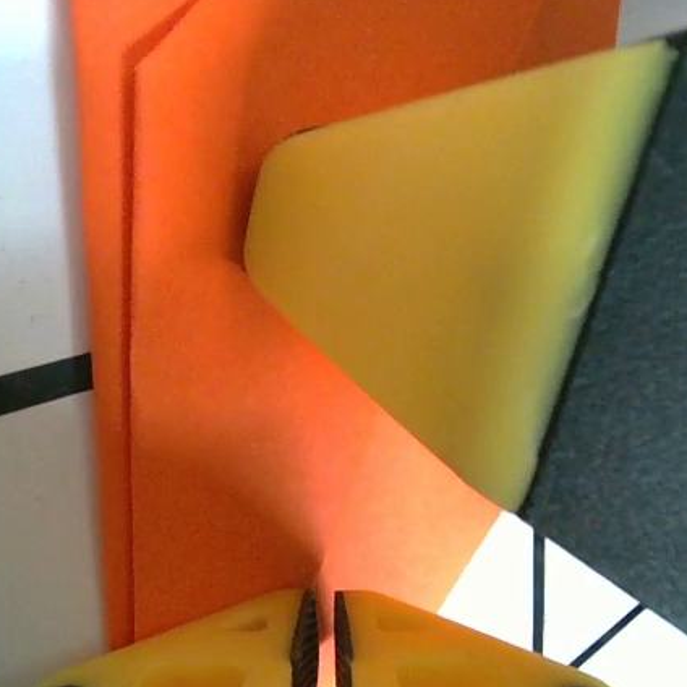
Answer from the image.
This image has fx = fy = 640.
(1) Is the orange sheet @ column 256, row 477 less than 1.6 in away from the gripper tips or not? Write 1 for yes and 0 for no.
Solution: 1
